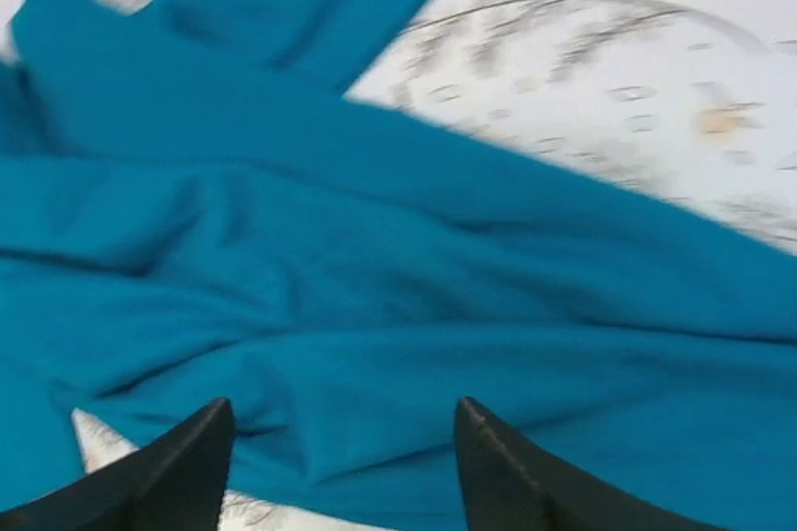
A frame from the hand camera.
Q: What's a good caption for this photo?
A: A robot gripper hovers over crumpled teal fabric on a pale, marked surface.
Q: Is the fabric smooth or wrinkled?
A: Wrinkled
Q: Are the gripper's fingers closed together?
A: No, they're apart.
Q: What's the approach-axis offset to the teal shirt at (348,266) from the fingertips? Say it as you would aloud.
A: four inches
